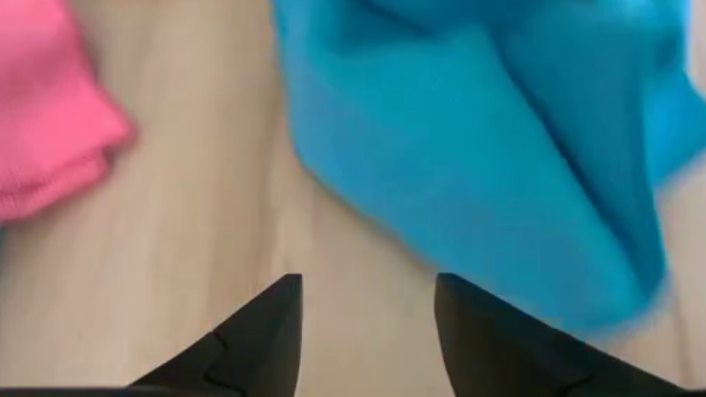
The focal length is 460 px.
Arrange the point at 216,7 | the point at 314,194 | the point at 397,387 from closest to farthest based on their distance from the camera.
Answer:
1. the point at 397,387
2. the point at 314,194
3. the point at 216,7

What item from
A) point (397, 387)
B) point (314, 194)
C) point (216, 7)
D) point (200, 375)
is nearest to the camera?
point (200, 375)

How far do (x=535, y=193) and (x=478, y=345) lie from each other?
10.3 cm

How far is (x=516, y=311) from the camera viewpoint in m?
0.087

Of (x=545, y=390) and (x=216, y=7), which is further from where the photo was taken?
(x=216, y=7)

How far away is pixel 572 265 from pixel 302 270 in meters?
0.099

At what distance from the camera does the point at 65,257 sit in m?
0.177

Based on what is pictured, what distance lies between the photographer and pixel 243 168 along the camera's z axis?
0.191 meters

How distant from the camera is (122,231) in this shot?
0.182 metres

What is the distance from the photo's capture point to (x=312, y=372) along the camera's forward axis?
6.39 inches

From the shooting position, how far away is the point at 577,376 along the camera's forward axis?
2.44 inches

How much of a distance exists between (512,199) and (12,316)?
7.68 inches

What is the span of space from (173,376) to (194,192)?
5.43 inches

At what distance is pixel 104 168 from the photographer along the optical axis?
0.187 meters

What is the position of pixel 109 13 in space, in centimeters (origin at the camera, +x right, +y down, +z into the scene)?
(-11.9, -9.0, 22.1)

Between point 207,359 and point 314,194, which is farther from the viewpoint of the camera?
point 314,194

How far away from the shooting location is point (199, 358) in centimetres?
6.4

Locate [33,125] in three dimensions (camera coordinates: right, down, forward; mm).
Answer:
(-127, -29, 178)

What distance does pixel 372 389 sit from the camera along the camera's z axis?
0.525ft

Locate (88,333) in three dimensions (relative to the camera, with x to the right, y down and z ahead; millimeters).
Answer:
(-100, 51, 167)

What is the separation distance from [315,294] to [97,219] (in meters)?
0.095

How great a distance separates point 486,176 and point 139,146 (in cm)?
14.4
